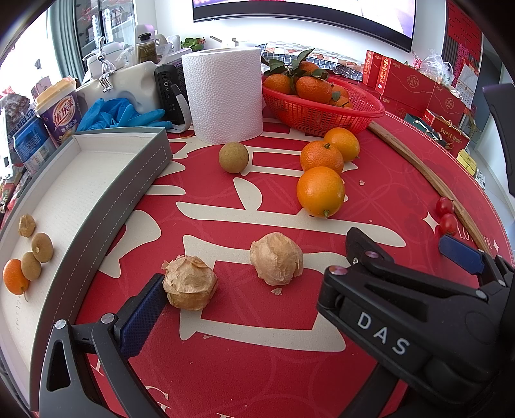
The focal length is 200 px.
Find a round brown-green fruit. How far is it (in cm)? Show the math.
Location: (233, 156)
Edge pixels: (218, 157), (248, 157)
Apparent size = 248 - 218 = 30 px
Physical size ~ 2.5 cm
Distance = focal length * physical size / apparent size = 200 * 2.5 / 30 = 16.7 cm
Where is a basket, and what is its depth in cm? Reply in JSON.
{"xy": [313, 118], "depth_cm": 17.6}
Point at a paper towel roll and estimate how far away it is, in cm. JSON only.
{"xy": [222, 79], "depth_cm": 14.0}
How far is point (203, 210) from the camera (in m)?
0.146
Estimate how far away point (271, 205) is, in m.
0.149
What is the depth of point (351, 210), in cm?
14.7
